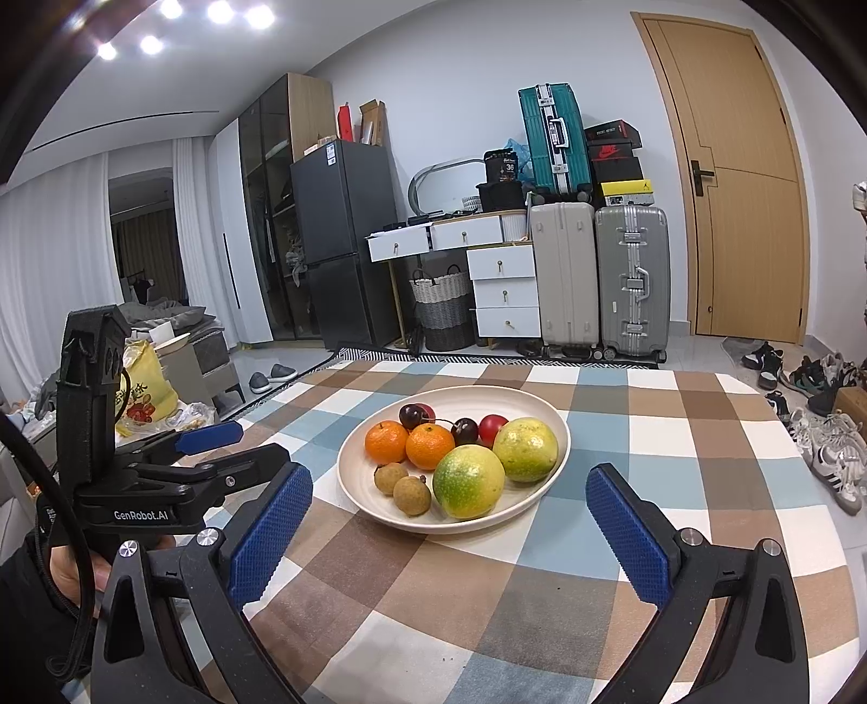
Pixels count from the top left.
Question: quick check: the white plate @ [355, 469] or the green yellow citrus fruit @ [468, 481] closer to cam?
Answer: The green yellow citrus fruit.

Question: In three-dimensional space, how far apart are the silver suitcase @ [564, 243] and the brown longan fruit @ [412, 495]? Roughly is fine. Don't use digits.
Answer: One hundred fifty-two centimetres.

